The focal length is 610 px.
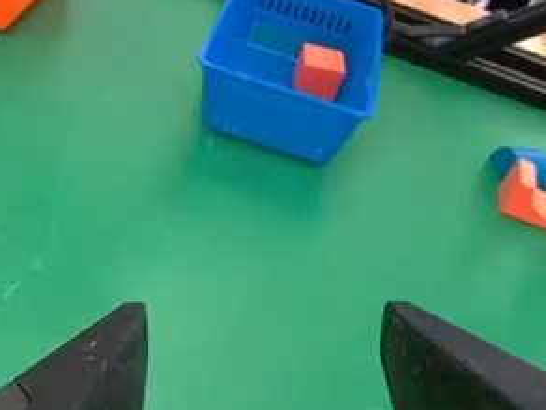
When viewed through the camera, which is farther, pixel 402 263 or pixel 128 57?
pixel 128 57

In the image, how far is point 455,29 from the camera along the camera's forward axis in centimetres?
55.5

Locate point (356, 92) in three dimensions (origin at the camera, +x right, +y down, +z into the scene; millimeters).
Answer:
(56, -77, 431)

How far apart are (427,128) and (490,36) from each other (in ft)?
0.368

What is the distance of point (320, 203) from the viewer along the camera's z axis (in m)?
0.397

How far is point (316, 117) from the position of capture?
0.388 metres

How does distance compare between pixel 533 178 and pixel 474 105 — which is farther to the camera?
pixel 474 105

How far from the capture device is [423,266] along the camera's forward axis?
0.382m

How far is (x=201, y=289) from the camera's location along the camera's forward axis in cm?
32.1

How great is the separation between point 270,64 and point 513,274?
0.779ft

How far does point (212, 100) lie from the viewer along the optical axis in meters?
0.394

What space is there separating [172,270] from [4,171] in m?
0.116

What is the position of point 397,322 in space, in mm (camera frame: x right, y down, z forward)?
(20, 19, 101)

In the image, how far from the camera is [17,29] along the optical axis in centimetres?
43.6

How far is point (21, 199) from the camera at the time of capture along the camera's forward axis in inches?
12.92

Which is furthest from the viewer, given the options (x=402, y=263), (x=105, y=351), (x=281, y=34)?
(x=281, y=34)

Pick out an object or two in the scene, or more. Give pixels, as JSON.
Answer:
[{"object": "blue bin", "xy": [292, 51]}]

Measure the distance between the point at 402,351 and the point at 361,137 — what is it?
0.373 meters
